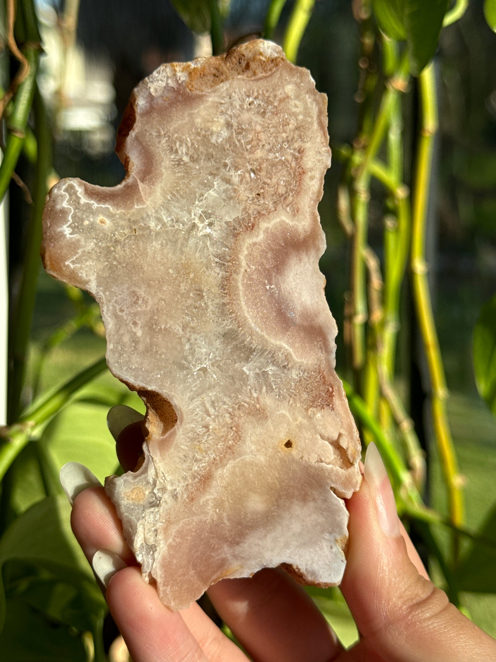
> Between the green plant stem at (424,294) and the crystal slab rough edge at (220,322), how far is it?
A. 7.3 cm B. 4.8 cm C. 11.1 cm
C.
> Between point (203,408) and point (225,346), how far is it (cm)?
1.6 cm
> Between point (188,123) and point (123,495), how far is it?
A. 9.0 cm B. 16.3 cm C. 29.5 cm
A.
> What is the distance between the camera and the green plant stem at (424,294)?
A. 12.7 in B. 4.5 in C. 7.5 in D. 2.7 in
A.
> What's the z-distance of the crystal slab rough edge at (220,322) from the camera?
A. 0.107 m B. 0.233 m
B.
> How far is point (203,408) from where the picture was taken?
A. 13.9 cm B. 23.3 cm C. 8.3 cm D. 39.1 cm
B.
